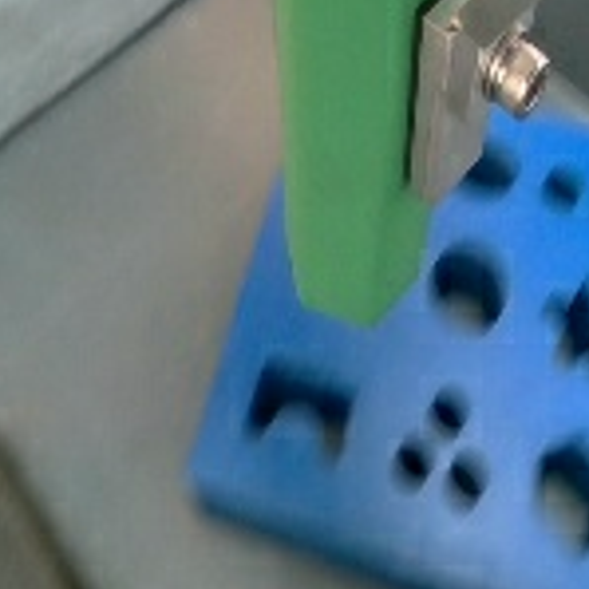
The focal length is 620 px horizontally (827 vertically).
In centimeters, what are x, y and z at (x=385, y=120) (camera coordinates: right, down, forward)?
(1.8, -2.6, 11.9)

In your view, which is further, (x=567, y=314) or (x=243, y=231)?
(x=243, y=231)

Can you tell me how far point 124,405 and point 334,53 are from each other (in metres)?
0.299

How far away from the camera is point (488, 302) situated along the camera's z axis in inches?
14.47

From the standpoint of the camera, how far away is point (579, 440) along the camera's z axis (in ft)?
1.002

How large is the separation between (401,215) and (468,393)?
19.4 centimetres

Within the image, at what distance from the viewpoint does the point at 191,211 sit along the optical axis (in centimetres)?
42.8

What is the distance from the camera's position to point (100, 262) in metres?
0.417

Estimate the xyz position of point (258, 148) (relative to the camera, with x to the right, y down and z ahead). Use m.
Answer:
(-0.025, -0.080, 0.445)

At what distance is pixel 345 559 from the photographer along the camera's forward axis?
1.035 feet

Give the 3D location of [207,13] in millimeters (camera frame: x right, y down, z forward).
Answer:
(-71, -173, 499)

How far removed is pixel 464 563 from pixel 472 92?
222 mm

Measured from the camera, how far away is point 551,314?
34.2 cm

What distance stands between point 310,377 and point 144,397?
11.1 cm

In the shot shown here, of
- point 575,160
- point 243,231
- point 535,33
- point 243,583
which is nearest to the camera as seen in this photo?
point 243,583

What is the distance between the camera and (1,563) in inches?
13.55

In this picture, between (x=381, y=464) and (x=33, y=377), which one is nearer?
(x=381, y=464)

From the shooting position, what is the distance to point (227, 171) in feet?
1.440

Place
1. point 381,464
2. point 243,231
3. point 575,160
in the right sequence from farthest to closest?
1. point 243,231
2. point 575,160
3. point 381,464

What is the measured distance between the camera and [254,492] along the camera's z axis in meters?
0.307

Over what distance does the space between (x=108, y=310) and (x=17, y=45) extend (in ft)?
0.568

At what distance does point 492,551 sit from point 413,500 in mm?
40

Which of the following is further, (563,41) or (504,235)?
(563,41)
